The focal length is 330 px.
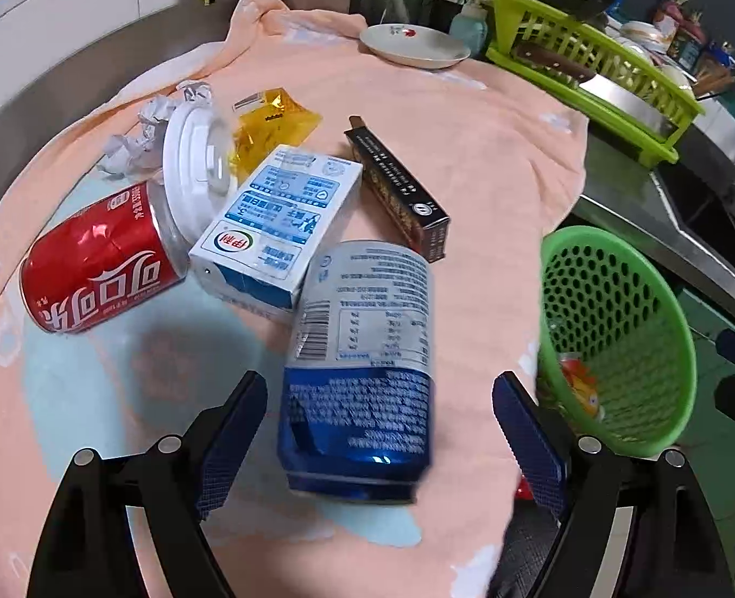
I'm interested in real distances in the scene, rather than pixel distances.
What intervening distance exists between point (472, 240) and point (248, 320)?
168 mm

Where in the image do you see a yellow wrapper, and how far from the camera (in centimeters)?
[274, 123], 19.9 centimeters

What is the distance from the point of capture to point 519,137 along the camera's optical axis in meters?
0.334

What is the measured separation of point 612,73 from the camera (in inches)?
12.68

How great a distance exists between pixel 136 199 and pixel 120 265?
0.037 meters

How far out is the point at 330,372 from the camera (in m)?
0.124

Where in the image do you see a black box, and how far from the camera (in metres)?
(396,196), 0.198 metres

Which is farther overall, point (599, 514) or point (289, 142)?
point (289, 142)

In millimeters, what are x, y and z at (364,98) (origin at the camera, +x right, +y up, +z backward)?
(-5, 230, -337)

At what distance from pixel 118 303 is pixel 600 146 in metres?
0.639

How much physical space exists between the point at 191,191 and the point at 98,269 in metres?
0.068

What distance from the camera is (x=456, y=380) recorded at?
185 millimetres

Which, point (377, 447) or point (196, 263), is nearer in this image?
point (377, 447)

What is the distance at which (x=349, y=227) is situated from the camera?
0.764 feet

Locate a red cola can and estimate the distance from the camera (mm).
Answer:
[97,266], 135 mm

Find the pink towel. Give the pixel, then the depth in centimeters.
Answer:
(458, 163), 28.9 centimeters

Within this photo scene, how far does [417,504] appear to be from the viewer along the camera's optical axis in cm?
14.9

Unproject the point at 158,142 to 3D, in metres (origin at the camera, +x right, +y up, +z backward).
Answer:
(-0.170, 0.124, -0.210)

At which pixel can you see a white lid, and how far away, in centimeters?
(192,169), 14.9 centimeters

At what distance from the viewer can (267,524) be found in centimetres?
13.5

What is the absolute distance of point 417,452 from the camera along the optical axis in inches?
4.35

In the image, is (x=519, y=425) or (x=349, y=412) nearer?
(x=519, y=425)
